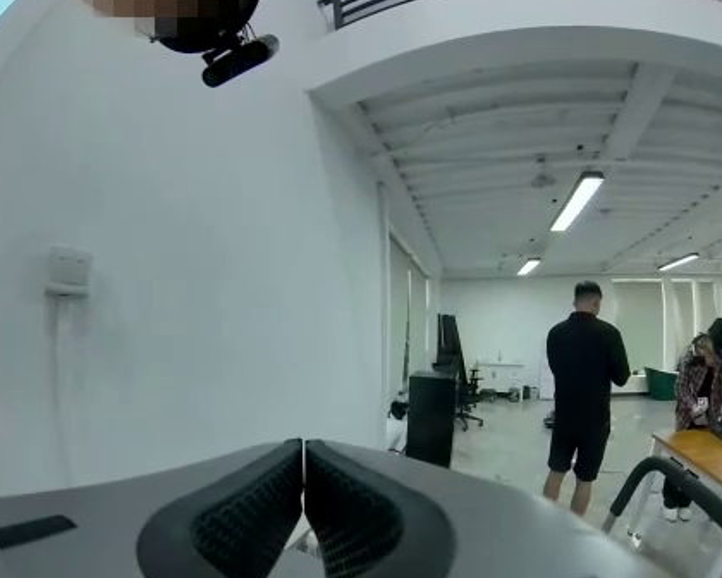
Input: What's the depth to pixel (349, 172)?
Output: It's 164.1 cm away.
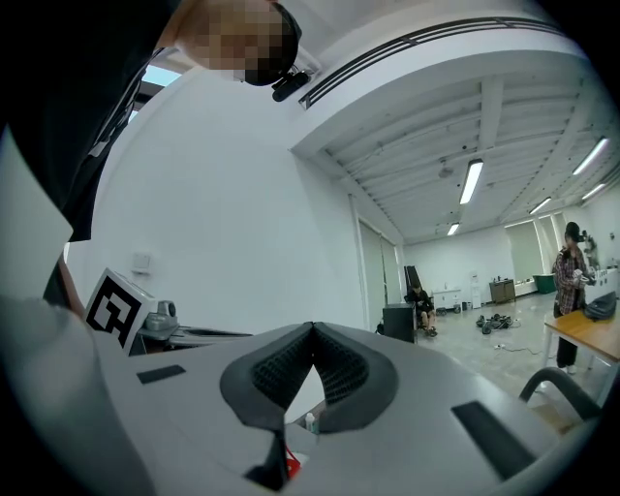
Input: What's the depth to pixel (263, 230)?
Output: It's 88.0 cm away.
